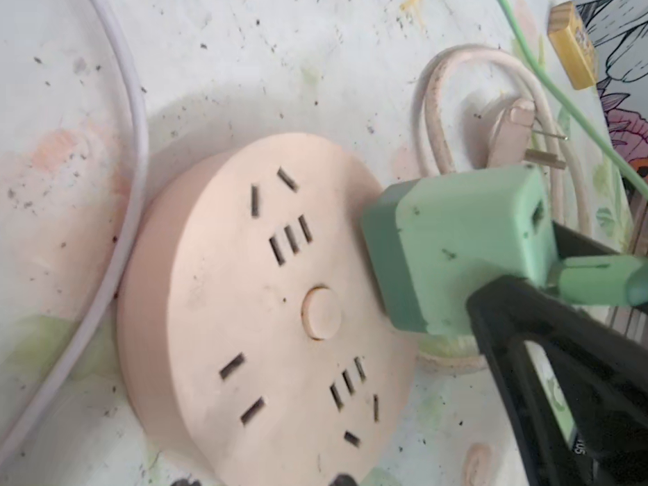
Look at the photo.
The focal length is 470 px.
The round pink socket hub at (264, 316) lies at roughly 5 in from the camera.
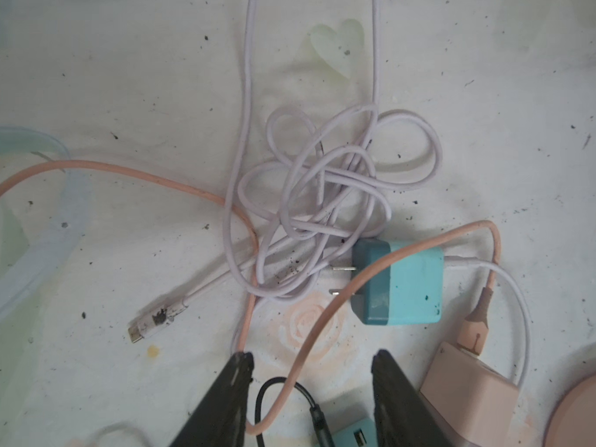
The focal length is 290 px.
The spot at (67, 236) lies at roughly 6 in from the camera.
